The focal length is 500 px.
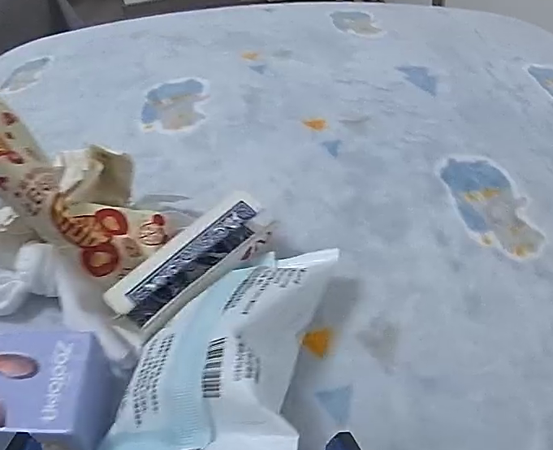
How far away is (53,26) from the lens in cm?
112.7

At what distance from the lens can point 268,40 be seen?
0.461 metres

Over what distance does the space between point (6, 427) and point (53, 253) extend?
0.089 metres

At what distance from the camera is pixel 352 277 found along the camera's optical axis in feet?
0.758

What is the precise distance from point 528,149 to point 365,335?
0.206m

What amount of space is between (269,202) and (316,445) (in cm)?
14.0

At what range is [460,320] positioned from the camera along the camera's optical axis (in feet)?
0.692

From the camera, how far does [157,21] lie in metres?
0.537

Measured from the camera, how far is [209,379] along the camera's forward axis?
14.6 cm

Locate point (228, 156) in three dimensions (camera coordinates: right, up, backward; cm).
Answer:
(-2.9, 4.3, -31.0)

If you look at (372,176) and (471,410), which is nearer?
(471,410)

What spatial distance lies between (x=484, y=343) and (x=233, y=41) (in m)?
0.370

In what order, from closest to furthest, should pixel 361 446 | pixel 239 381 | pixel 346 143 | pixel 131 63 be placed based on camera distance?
pixel 239 381
pixel 361 446
pixel 346 143
pixel 131 63

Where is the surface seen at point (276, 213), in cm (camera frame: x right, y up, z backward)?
(0.0, 0.6, -26.6)

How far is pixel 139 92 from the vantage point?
0.391 meters

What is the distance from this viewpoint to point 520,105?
0.366 metres

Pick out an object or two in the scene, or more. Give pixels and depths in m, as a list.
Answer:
- flat dark packet (188, 259): 0.203 m
- blue-patterned bench (465, 342): 0.202 m
- pale blue plastic wrapper (219, 376): 0.146 m

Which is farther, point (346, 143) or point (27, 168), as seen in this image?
point (346, 143)
